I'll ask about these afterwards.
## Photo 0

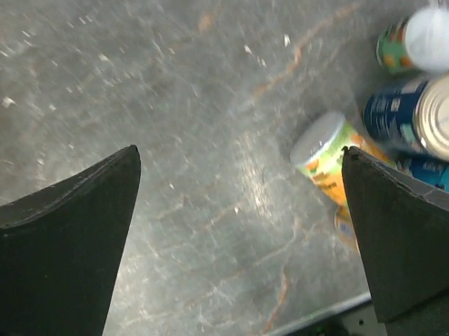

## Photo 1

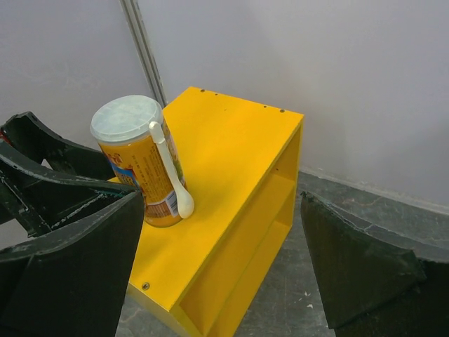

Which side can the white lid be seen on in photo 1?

left

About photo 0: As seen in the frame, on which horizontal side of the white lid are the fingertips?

left

